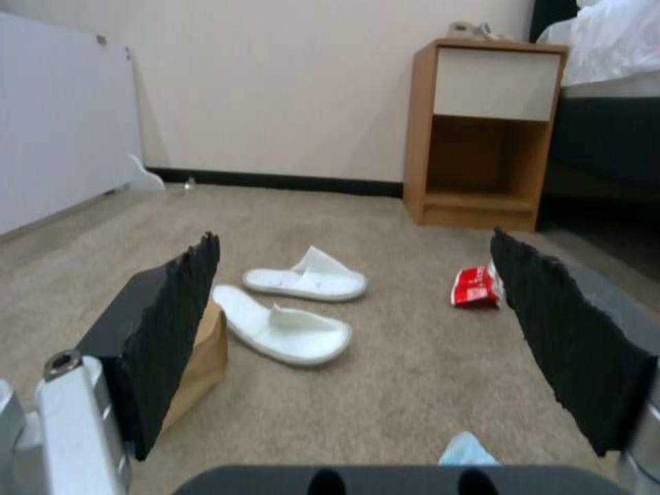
Query: Is the camera more than 100 cm away from the slippers at pixel (286, 330)? Write 1 for yes and 0 for no.
Result: 0
Query: How much more distant from the viewpoint is pixel (364, 179) than pixel (102, 367), in cm? No need to be exact. Number only.
Result: 134
Query: Distance from the slippers at pixel (286, 330) to pixel (416, 444), in cm? No need to be exact. Number only.
Result: 24
Query: How far apart, point to point, are pixel (606, 130) and pixel (102, 367), in cm? No need to be exact. Number only.
Result: 114
Query: I'd like the distance from the camera to pixel (416, 444). Measure in cm. No need to be exact. Number only.
Result: 41
Query: What distance is pixel (247, 32) from the camera at, in cm? No need to be exact. Number only.
Result: 128
Query: Compute the depth of pixel (35, 184) in camera coordinates. Measure in cm. No need to be exact. Number only.
Result: 91
Query: What depth would a depth sensor at the camera report for pixel (472, 146), in cm? No need to be exact. Number only.
Result: 131
